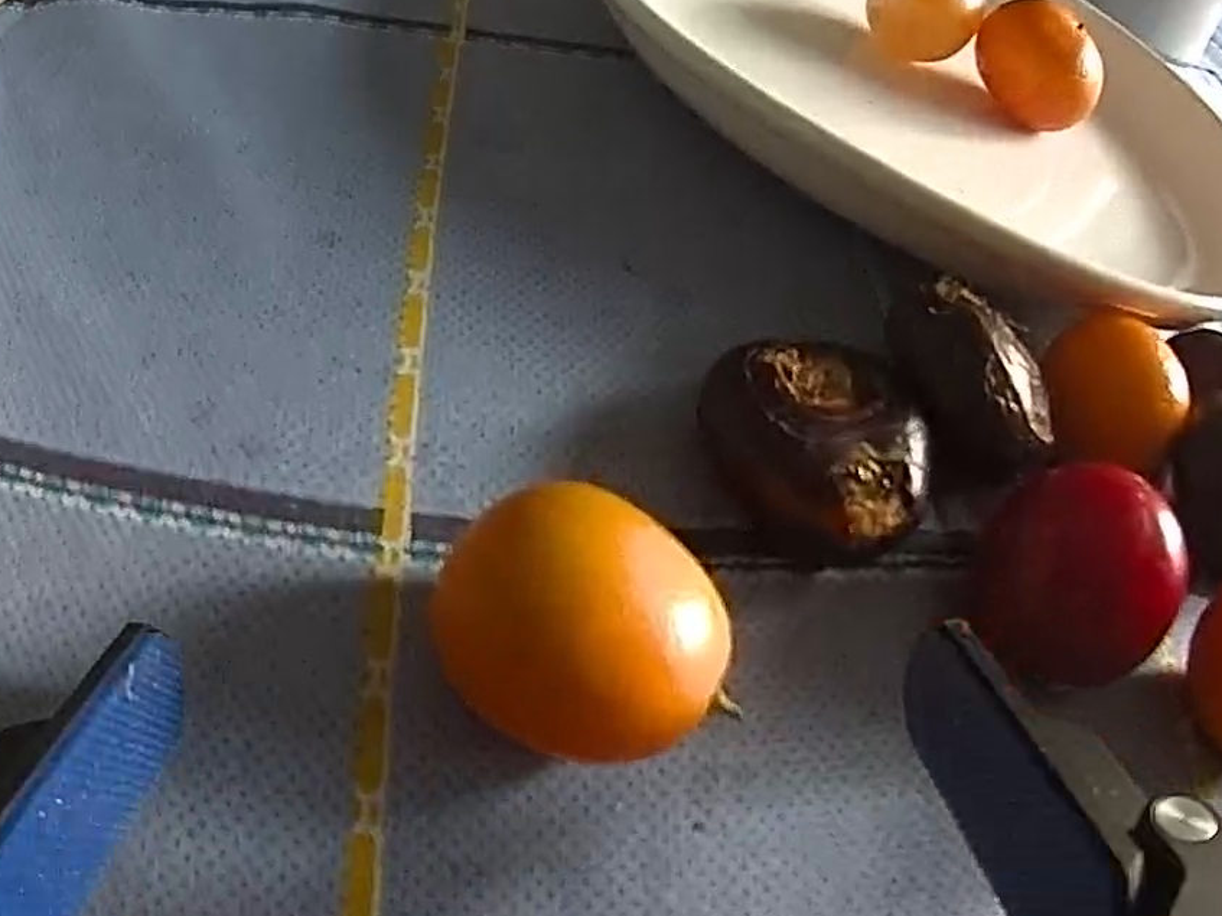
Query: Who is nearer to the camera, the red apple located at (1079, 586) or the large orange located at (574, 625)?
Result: large orange
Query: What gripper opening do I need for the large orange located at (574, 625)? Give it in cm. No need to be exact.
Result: 4
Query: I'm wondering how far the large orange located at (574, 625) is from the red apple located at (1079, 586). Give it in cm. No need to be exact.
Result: 9
